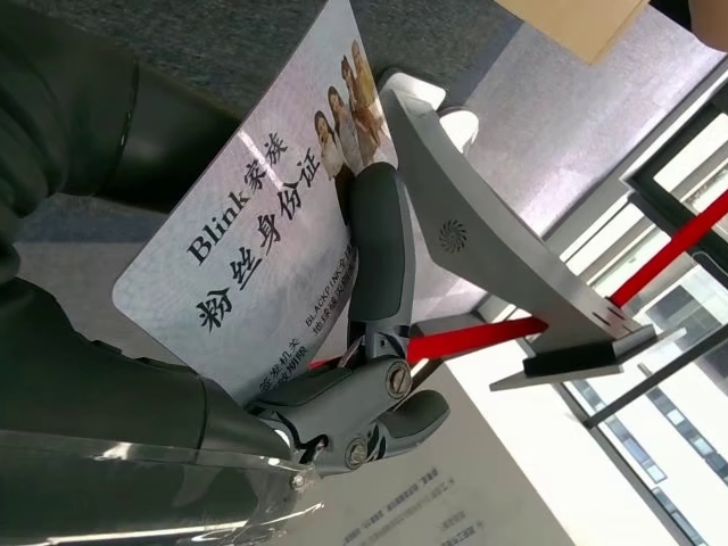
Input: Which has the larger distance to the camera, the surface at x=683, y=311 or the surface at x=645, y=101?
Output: surface at x=683, y=311
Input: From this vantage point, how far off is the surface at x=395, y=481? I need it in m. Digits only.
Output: 3.31
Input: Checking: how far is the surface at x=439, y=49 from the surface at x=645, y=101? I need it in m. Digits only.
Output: 1.74
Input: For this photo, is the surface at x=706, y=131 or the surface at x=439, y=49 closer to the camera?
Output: surface at x=439, y=49
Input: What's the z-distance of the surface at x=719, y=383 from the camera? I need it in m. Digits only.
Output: 3.06
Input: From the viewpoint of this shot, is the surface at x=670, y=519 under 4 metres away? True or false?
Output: True.
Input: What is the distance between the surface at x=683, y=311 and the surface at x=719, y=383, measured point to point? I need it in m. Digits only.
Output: 0.49
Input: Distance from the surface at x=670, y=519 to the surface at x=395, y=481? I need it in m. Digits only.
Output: 1.76
